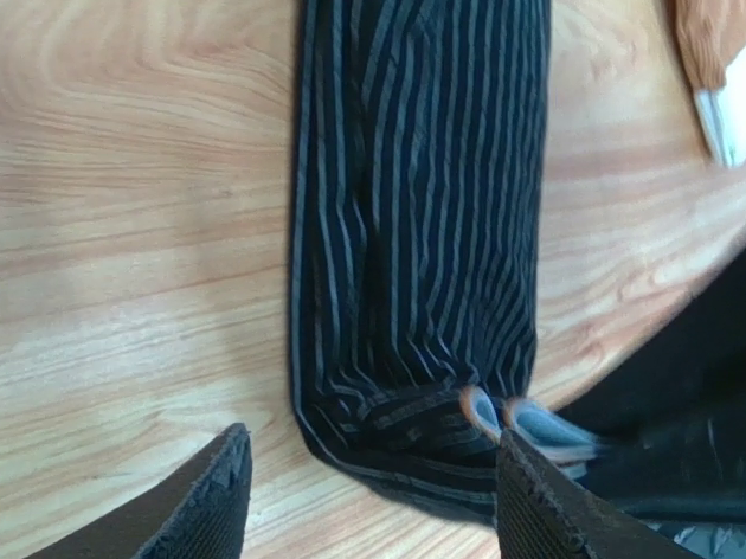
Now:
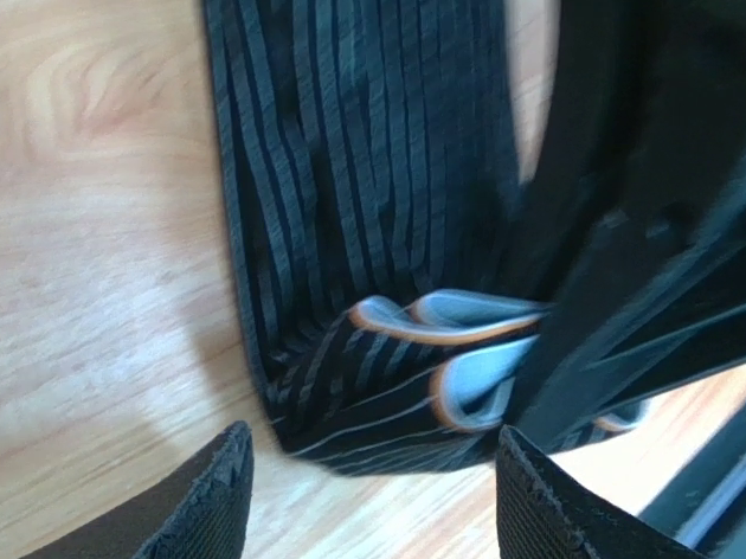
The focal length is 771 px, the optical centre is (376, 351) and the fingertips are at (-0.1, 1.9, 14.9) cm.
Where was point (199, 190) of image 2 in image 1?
[270, 126]
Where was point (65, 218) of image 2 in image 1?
[158, 118]
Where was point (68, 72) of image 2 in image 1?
out of view
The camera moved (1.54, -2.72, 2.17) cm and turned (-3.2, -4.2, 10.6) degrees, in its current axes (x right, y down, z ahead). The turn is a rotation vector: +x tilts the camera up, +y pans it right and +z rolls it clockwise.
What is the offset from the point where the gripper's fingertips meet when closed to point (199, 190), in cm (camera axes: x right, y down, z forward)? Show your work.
Same point in image 1: (270, 126)
Lens distortion: small
Without the rotation = (270, 126) rotated by (3.2, 4.2, -10.6) degrees = (282, 100)
Shift in y = 100 - 190 = -90 px
Pixels from centre = 100 - 351 = -251 px
Depth = (focal length × move down - pixels from centre × move ahead) / shift = (771 × (-2.72) - (-251) × 2.17) / (-90) = (-2097.12 - (-544.67)) / (-90) = -1552.45 / (-90) = 17.2 cm
Right of the camera = (x - centre x) × depth / focal length = (199 - 376) × 17.2 / 771 = -3.9 cm
Down from the camera = (y - centre y) × depth / focal length = (190 - 351) × 17.2 / 771 = -3.6 cm
From the fingertips = (right, down, depth) - fingertips = (-3.9, -3.6, 17.2) - (-0.1, 1.9, 14.9) = (-3.8, -5.5, 2.3) cm
Between the fingers? no
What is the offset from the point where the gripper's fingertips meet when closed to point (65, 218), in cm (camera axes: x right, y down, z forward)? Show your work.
Same point in image 1: (158, 118)
Lens distortion: small
Without the rotation = (158, 118) rotated by (3.2, 4.2, -10.6) degrees = (172, 115)
Shift in x = 172 - 65 = 107 px
Pixels from centre = 172 - 376 = -204 px
Depth = (focal length × move right - pixels from centre × move ahead) / shift = (771 × 1.54 - (-204) × 2.17) / 107 = (1187.34 - (-442.68)) / 107 = 1630.02 / 107 = 15.2 cm
Right of the camera = (x - centre x) × depth / focal length = (65 - 376) × 15.2 / 771 = -6.1 cm
Down from the camera = (y - centre y) × depth / focal length = (218 - 351) × 15.2 / 771 = -2.6 cm
From the fingertips = (right, down, depth) - fingertips = (-6.1, -2.6, 15.2) - (-0.1, 1.9, 14.9) = (-6.0, -4.5, 0.3) cm
Between the fingers? no
